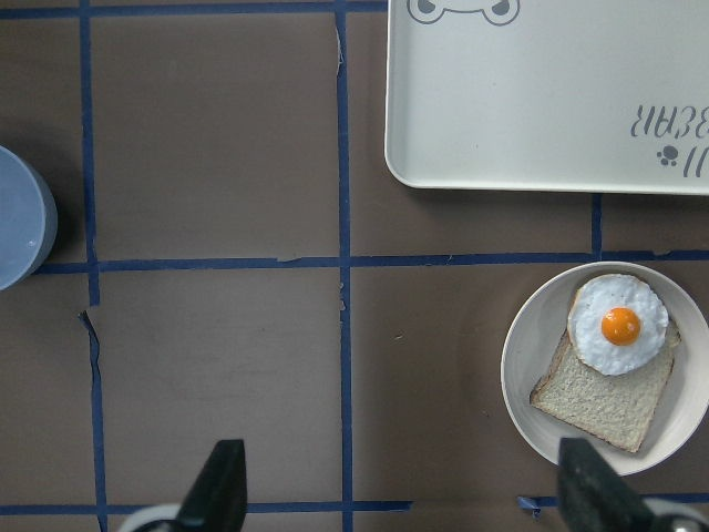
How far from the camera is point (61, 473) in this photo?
50.0cm

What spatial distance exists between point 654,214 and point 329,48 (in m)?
0.347

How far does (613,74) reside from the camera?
0.482 m

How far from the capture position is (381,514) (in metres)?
0.502

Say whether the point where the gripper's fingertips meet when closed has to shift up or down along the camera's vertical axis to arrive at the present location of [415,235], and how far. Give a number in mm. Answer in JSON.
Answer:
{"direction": "up", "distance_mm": 87}

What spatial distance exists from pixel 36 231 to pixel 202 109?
0.194 metres

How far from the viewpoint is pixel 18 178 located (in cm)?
47.2

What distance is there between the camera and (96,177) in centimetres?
48.6

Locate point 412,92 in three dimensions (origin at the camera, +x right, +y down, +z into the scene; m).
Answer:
(0.050, -0.162, 0.482)

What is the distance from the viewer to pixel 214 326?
49.3cm

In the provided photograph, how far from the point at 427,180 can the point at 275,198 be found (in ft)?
0.477

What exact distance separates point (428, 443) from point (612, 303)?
217 mm

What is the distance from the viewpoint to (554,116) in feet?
1.587

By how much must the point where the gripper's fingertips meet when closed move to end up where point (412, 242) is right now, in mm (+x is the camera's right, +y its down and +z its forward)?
(39, -80, 329)

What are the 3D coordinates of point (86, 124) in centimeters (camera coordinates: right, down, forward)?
(-25.8, -13.3, 48.4)

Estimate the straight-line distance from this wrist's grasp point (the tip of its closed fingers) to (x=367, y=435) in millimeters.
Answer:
354

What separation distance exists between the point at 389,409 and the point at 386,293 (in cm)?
11.3

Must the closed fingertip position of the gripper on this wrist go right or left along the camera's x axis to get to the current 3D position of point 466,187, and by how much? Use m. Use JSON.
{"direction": "right", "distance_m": 0.088}

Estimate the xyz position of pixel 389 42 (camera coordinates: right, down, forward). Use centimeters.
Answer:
(2.8, -20.5, 47.2)

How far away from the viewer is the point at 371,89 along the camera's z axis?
0.483 m

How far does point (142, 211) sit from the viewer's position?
1.601 feet

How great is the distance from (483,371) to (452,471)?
10.3cm
